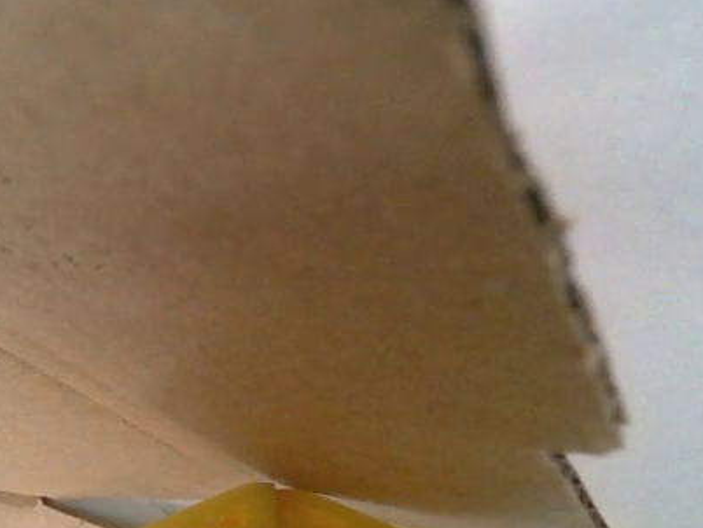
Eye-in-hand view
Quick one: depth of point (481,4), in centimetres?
I'd say 8.2 cm.
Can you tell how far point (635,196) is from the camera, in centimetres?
That's 7.8 cm.
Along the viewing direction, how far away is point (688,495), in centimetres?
Estimated at 8.1 cm.
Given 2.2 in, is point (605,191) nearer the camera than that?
no
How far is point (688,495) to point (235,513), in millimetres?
Roughly 51 mm.
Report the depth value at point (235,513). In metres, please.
About 0.081 m.
